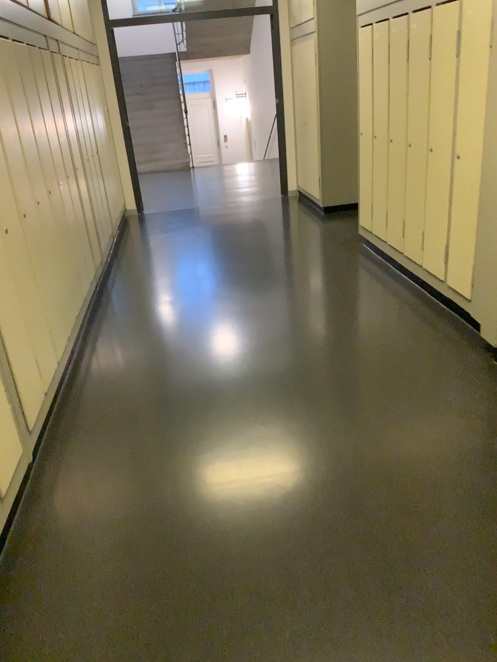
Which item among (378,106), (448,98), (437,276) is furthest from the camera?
(378,106)

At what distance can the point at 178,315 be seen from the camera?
388cm

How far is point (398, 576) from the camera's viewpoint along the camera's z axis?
5.69ft

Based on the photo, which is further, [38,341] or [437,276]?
[437,276]

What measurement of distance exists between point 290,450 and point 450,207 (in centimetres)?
181

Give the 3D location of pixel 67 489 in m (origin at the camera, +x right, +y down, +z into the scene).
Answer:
(-0.74, 0.68, 2.27)

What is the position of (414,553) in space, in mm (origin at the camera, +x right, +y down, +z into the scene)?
(548, 755, 1812)

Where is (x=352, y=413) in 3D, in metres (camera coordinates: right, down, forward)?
(0.49, 0.42, 2.60)

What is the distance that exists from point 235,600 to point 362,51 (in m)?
3.98

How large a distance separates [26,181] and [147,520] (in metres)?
1.69

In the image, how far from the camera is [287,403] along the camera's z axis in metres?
2.74

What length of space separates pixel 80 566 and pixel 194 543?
0.39 m

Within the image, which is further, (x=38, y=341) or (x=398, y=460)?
(x=38, y=341)

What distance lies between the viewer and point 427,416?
8.23 feet

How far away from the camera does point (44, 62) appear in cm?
344

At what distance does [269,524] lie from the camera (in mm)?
1985

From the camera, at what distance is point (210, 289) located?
430 cm

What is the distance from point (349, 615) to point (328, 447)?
82 cm

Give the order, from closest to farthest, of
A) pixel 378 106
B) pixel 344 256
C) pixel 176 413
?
pixel 176 413
pixel 378 106
pixel 344 256

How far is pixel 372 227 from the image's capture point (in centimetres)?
470

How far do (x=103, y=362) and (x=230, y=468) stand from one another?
136 cm

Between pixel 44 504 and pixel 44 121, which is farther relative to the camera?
pixel 44 121

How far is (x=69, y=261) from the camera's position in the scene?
3.43 meters
